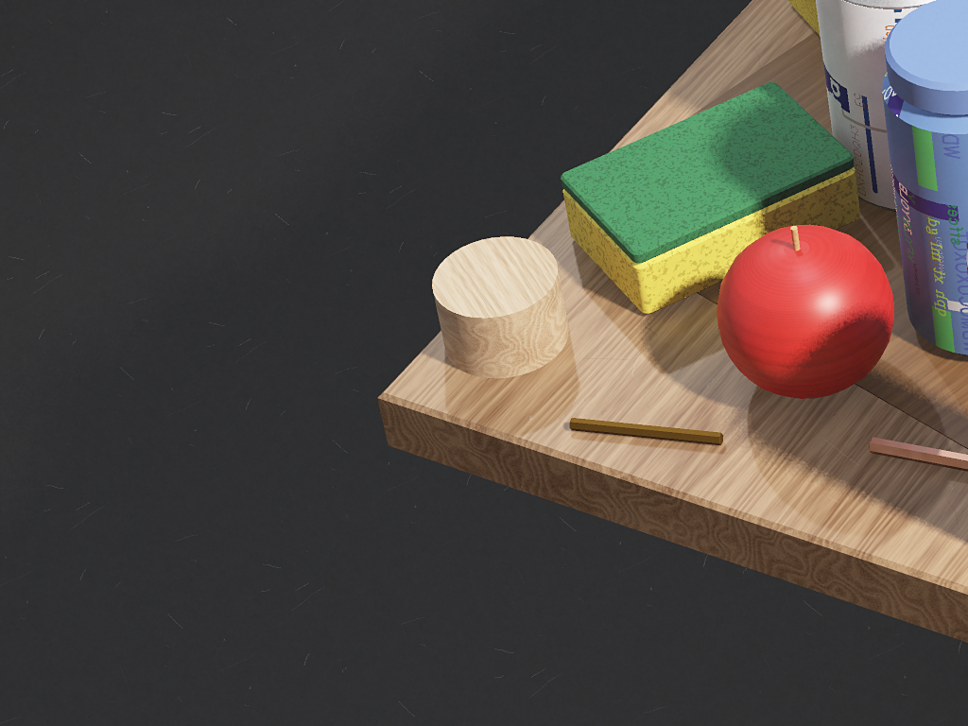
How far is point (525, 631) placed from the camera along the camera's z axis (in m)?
2.446

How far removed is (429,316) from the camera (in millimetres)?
2688

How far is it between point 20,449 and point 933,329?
3.835ft

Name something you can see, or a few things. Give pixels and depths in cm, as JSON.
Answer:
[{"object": "cylinder", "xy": [500, 307], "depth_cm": 160.6}]

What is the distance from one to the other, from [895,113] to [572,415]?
0.180m

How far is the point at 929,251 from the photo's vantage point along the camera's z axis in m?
1.555

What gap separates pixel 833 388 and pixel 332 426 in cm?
108.1

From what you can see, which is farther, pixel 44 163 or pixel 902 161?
pixel 44 163

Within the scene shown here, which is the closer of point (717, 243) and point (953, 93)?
point (953, 93)

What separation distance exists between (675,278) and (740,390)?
0.062 meters

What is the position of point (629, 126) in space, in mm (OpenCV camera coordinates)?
(99, -162, 2812)

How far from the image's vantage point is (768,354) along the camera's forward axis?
1.550 metres

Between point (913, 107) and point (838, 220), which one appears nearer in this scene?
point (913, 107)

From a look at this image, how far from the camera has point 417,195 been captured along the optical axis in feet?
9.151

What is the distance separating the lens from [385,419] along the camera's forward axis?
5.362ft

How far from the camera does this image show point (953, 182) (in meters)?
1.525

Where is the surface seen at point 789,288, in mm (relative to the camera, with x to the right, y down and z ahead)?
(115, -28, 1544)

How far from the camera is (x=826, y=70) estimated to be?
64.68 inches
